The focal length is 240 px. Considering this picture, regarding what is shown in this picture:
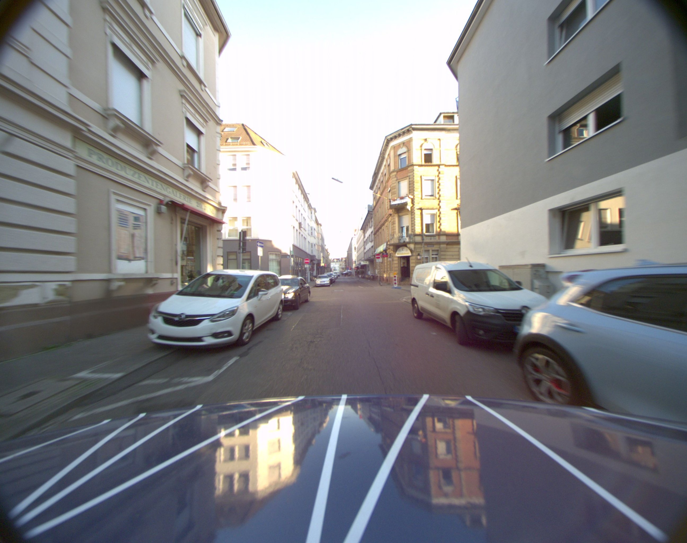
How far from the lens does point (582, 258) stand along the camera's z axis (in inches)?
242

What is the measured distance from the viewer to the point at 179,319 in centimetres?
448

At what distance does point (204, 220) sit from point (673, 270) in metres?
13.3

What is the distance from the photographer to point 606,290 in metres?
2.24

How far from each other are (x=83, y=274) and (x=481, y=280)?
9683 millimetres

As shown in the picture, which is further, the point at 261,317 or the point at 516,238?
the point at 516,238

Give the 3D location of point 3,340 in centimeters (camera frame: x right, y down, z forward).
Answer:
(-570, 110, 403)

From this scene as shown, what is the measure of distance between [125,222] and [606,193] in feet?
39.3

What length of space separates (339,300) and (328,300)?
0.69 metres

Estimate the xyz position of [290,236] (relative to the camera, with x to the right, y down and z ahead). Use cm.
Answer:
(-640, -442, 2846)

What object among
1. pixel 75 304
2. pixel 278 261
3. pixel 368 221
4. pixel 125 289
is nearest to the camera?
pixel 75 304

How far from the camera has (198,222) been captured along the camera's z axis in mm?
10044

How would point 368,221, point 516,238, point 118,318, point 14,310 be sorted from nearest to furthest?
point 14,310
point 118,318
point 516,238
point 368,221

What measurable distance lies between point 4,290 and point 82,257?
154 cm

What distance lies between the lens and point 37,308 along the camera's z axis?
458cm

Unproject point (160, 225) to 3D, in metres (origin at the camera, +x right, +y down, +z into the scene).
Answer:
(-6.06, -1.61, 7.92)

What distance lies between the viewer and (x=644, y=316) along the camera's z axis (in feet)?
6.21

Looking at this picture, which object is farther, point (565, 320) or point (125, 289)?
point (125, 289)

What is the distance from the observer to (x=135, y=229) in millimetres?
7048

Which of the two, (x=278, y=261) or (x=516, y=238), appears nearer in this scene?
(x=516, y=238)

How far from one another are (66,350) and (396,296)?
1387 centimetres

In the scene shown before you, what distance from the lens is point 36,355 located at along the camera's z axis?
4.40m

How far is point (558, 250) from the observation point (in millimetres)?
6743
